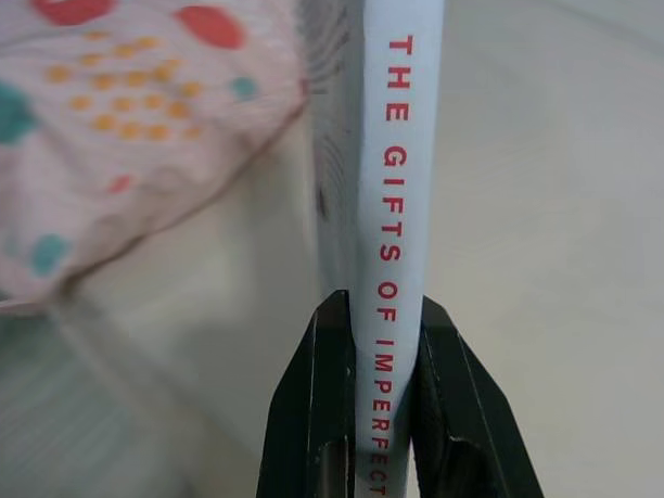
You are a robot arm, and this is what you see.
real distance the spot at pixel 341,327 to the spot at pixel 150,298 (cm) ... 30
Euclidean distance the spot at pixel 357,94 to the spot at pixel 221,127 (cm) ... 34
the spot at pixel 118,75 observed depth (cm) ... 35
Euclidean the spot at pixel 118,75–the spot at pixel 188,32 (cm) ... 8
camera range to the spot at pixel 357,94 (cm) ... 7
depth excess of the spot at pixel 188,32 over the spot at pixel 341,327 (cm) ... 31
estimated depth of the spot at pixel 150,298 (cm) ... 34
